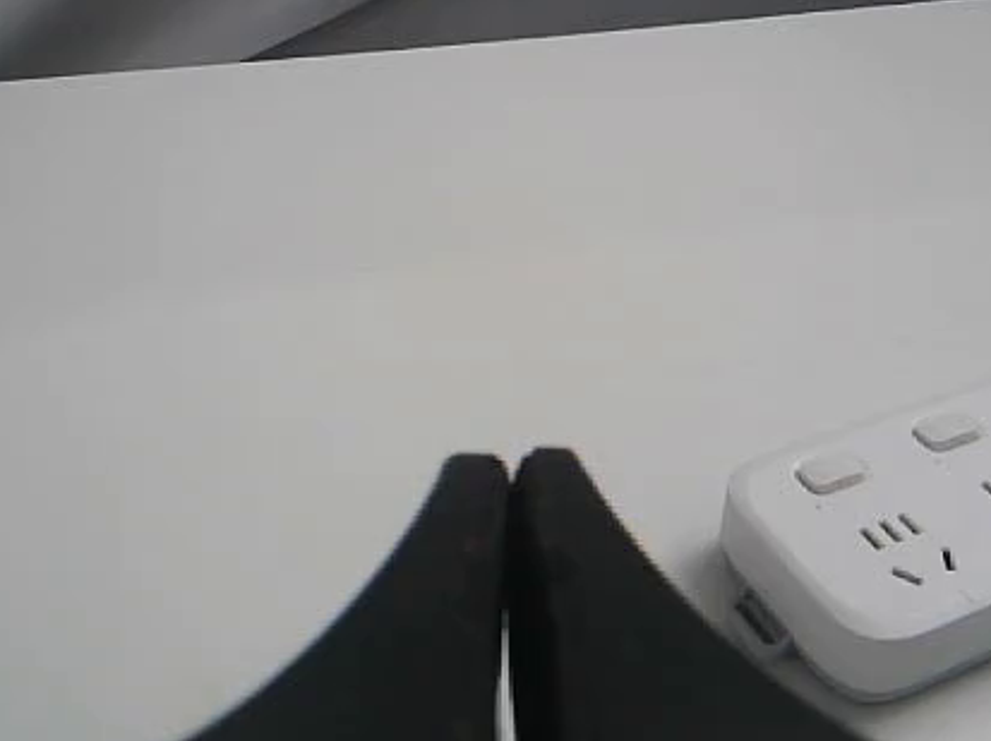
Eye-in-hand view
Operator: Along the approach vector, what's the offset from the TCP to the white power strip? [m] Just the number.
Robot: 0.161
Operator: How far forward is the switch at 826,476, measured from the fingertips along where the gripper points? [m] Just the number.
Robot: 0.181
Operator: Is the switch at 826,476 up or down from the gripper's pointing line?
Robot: down
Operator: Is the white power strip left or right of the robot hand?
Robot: right
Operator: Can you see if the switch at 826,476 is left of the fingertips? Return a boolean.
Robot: false
